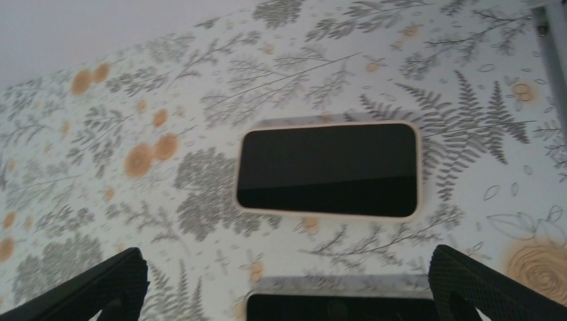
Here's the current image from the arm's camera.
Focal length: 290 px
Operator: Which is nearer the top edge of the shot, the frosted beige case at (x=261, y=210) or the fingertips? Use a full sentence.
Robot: The frosted beige case at (x=261, y=210) is nearer the top of the shot than the fingertips.
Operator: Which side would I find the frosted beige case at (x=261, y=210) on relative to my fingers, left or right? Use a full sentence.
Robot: To reach the frosted beige case at (x=261, y=210), the hand has to go left.
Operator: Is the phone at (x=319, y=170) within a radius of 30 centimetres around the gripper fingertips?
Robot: yes
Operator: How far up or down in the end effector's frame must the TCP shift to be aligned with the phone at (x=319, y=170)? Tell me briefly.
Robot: It's 3.2 centimetres down in the gripper's frame.
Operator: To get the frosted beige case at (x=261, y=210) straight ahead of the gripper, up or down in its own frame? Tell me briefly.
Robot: Move down.
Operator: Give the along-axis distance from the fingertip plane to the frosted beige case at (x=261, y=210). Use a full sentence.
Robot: Along where the gripper points, the separation between its tips and the frosted beige case at (x=261, y=210) is 12.8 centimetres.
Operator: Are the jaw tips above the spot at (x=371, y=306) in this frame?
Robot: Yes.
